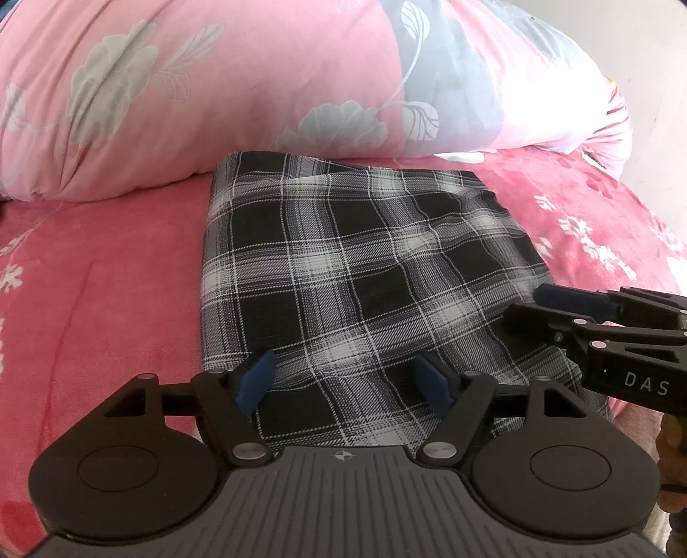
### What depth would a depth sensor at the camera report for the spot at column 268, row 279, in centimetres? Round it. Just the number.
16

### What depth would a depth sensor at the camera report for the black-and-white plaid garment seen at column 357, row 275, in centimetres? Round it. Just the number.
18

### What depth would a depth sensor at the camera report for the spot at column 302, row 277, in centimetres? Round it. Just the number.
17

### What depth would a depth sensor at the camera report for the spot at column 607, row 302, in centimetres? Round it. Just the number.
14

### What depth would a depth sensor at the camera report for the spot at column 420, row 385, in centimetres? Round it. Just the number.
12

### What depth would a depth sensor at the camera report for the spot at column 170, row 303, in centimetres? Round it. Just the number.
18

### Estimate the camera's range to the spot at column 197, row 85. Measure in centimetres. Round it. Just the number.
19

